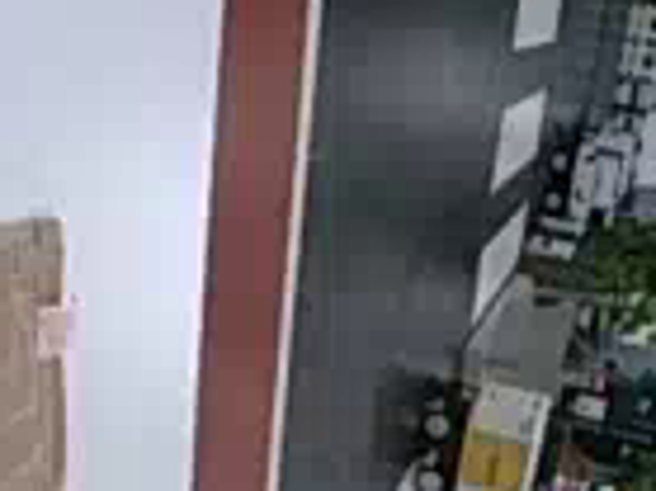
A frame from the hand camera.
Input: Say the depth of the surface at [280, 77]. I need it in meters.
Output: It's 2.951 m away.
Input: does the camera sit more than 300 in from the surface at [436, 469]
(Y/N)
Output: N.
